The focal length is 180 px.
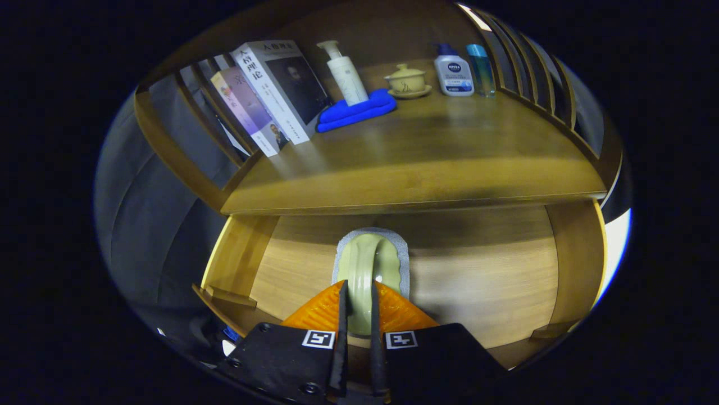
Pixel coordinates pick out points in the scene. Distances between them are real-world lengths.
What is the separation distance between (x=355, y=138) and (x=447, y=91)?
0.672 feet

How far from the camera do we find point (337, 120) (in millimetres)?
255

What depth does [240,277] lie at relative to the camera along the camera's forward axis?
25.1 cm

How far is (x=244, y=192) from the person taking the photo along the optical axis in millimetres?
238

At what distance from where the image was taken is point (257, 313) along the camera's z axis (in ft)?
0.700

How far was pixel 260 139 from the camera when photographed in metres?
0.258

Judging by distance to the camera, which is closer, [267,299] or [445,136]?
[445,136]

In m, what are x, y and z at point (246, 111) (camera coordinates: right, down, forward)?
(-0.187, -0.181, 0.209)

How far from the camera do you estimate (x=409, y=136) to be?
184 millimetres

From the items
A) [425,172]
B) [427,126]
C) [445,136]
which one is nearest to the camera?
[425,172]

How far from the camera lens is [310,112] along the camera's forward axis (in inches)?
10.61

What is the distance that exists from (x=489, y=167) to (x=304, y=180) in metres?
0.186

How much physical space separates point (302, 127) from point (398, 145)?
0.542 ft

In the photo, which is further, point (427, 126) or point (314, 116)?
point (314, 116)

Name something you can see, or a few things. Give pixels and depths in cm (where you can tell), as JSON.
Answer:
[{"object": "saucer", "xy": [410, 95], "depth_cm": 25.3}, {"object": "wooden countertop", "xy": [415, 168], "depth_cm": 14.9}, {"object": "countertop stand leaning books", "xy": [269, 90], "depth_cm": 18.6}, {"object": "white lotion bottle", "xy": [454, 71]}, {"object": "folded blue cloth", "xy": [354, 113], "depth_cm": 24.6}, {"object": "pale green loop handle", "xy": [368, 264]}]

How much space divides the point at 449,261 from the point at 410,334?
0.518 ft

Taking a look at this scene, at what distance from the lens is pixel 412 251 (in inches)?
8.69

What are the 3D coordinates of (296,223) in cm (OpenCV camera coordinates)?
(-12.1, 2.8, 31.9)
